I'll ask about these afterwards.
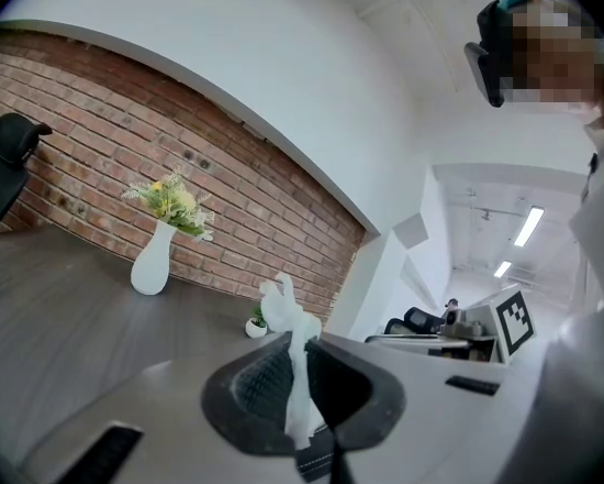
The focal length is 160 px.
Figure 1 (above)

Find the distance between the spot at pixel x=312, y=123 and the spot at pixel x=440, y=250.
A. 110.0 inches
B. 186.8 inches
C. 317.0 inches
A. 110.0 inches
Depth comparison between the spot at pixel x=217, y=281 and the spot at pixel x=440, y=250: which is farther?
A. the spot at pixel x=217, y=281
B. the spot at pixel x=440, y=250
B. the spot at pixel x=440, y=250
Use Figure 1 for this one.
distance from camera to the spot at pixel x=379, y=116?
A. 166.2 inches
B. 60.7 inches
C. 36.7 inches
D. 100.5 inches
C. 36.7 inches
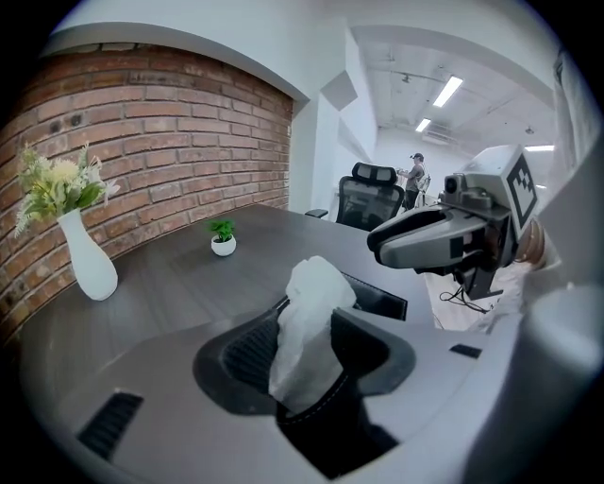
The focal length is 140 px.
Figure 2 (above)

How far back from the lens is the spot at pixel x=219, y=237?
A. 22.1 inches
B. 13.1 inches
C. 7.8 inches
B. 13.1 inches
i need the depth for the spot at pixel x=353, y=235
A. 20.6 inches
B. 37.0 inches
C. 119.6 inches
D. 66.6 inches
A. 20.6 inches
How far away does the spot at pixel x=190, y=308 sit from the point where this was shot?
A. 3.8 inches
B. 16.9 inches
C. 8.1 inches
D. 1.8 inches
C. 8.1 inches
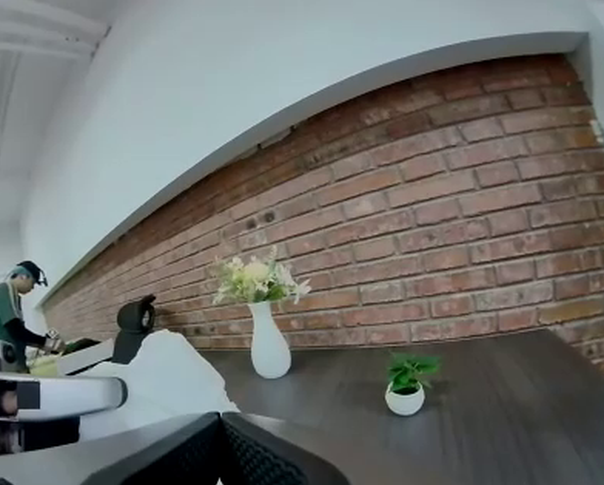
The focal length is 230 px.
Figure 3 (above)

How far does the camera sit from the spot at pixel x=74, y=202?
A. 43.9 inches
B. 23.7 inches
A. 43.9 inches
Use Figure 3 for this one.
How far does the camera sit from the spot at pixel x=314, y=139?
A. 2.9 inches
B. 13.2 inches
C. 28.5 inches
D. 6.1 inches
C. 28.5 inches
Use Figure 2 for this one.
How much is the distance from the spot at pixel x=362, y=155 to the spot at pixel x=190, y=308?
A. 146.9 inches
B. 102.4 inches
A. 146.9 inches
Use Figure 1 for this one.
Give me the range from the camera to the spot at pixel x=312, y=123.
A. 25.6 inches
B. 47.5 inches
A. 25.6 inches
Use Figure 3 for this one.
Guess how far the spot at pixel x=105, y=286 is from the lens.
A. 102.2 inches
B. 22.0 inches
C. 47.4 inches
C. 47.4 inches
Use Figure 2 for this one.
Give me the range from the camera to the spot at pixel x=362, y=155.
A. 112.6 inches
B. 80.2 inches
A. 112.6 inches
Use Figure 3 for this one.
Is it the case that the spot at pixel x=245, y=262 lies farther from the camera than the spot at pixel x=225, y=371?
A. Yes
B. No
A. Yes
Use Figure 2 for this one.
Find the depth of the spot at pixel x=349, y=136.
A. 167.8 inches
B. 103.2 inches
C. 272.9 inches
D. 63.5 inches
D. 63.5 inches
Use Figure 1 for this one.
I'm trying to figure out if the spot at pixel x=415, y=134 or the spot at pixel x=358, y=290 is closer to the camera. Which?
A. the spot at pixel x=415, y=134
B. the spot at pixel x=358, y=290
B. the spot at pixel x=358, y=290
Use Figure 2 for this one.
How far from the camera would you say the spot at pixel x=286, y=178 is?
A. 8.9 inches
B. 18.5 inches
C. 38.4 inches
C. 38.4 inches
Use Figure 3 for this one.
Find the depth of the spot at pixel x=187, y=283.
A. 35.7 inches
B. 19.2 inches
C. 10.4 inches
A. 35.7 inches
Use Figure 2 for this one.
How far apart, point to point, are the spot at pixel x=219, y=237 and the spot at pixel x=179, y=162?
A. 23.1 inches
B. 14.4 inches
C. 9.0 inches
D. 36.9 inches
B. 14.4 inches
